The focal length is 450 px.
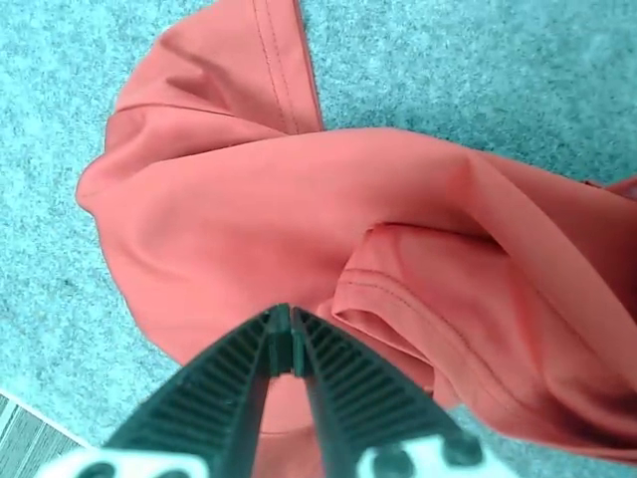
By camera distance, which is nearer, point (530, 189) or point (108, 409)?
point (530, 189)

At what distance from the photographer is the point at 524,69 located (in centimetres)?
19.1

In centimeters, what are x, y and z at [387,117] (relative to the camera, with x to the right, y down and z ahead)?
(3.2, -5.5, 20.1)

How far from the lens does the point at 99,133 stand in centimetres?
21.7

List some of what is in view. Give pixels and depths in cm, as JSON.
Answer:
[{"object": "red shirt", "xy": [300, 209], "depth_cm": 17.7}]

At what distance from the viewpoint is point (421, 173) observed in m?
0.16

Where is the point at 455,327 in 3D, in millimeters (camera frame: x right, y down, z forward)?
(53, 33, 172)

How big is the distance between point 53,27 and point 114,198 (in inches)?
4.10

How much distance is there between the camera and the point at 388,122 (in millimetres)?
202

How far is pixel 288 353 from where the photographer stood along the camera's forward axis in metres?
0.12

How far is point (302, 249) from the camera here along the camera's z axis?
187 mm

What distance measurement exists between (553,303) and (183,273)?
0.14m

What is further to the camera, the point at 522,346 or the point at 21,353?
the point at 21,353

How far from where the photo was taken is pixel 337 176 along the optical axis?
0.544 ft

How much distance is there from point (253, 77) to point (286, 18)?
2.8 centimetres

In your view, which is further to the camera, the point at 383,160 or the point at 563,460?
the point at 563,460

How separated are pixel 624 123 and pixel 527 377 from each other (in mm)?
115

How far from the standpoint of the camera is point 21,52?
0.21 m
